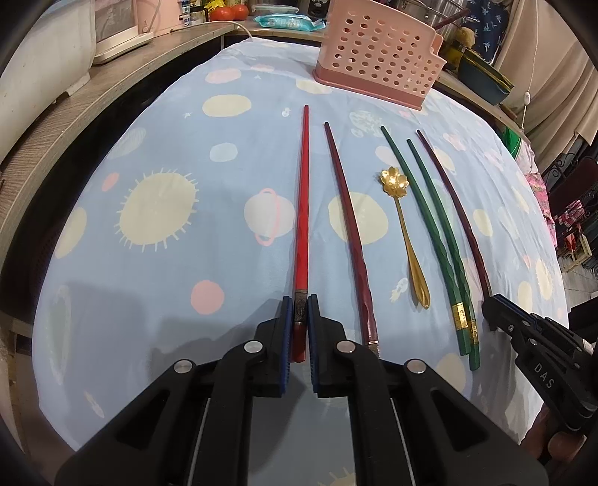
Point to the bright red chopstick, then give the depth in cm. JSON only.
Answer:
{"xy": [302, 209], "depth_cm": 15.5}

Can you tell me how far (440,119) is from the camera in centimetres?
29.2

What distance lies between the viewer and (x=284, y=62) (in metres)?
0.29

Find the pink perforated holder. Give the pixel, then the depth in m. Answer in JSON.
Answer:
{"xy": [378, 56], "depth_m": 0.219}

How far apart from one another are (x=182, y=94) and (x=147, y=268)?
222mm

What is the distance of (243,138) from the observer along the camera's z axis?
7.15 inches

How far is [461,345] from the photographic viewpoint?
0.403ft

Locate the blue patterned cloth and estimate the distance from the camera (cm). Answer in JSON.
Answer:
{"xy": [156, 157], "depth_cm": 15.9}

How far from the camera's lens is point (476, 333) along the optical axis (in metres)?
0.12

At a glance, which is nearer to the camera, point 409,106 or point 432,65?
point 432,65

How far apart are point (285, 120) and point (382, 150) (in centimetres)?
9.9

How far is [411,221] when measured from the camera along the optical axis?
16.9cm

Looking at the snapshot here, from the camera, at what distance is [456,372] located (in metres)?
0.11

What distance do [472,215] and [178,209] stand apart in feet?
0.88

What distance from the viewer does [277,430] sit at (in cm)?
9.0

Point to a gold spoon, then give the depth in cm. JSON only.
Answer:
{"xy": [405, 232], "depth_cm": 16.2}

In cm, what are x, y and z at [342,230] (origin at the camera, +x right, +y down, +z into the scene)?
(2.8, -0.8, 15.3)

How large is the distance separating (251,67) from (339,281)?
0.32 m

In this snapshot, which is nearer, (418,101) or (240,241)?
(240,241)

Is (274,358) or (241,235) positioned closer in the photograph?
(274,358)

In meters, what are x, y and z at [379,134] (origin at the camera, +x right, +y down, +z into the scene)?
(0.086, -0.118, 0.219)
